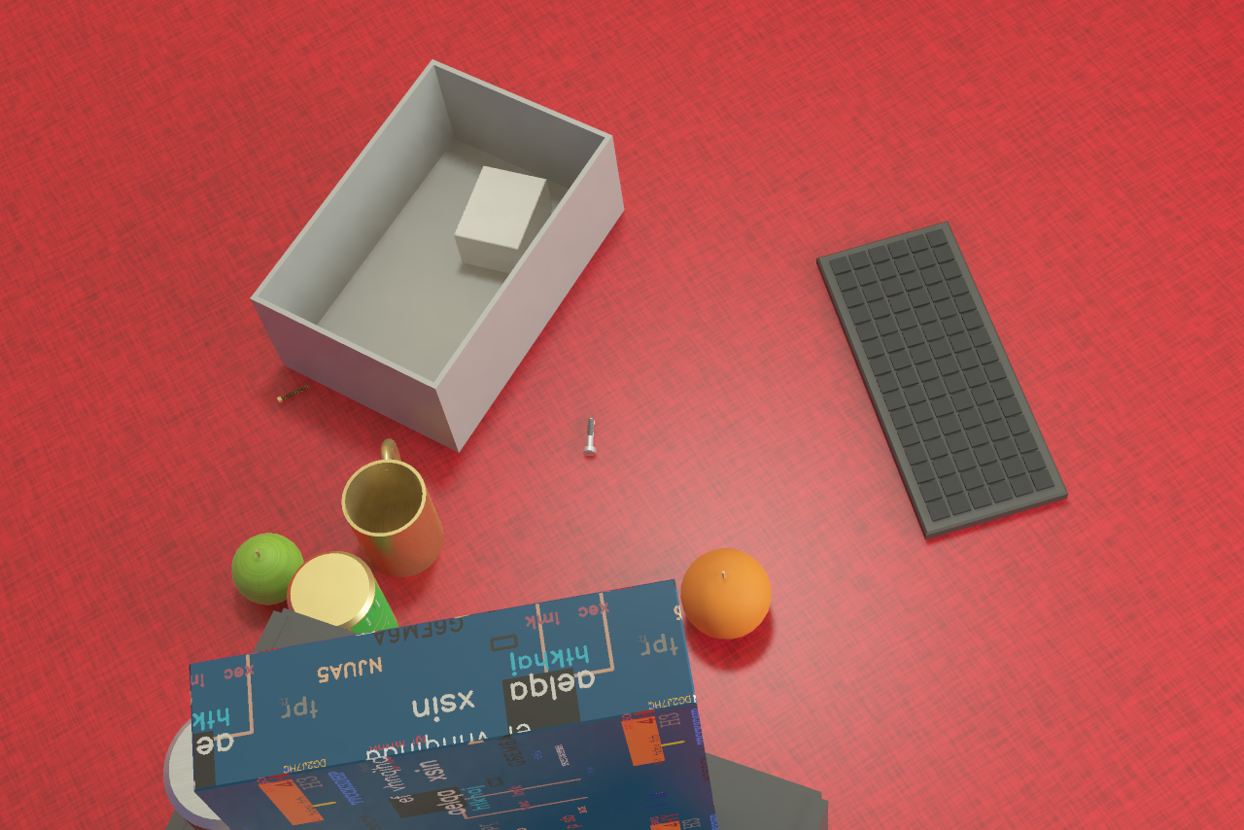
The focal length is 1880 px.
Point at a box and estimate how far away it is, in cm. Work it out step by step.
Pixel: (501, 219)
Edge pixels: (484, 266), (523, 174)
Apparent size = sqrt((523 - 484)**2 + (266 - 174)**2) = 100 px
Real size ~ 9.6 cm
Distance from the camera = focal length * real size / apparent size = 1880 * 9.6 / 100 = 180.5 cm
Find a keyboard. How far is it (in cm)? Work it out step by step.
Pixel: (940, 381)
Edge pixels: (873, 405), (1006, 353)
Apparent size = sqrt((1006 - 873)**2 + (405 - 353)**2) = 143 px
Real size ~ 13.1 cm
Distance from the camera = focal length * real size / apparent size = 1880 * 13.1 / 143 = 172.2 cm
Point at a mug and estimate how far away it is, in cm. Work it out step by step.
Pixel: (390, 508)
Edge pixels: (366, 464), (421, 570)
Apparent size = sqrt((421 - 366)**2 + (570 - 464)**2) = 119 px
Real size ~ 10.7 cm
Distance from the camera = focal length * real size / apparent size = 1880 * 10.7 / 119 = 169.0 cm
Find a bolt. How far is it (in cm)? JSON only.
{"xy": [590, 439], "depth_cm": 170.8}
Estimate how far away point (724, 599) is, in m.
1.559
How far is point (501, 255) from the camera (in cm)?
178.2
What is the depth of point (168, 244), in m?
1.865
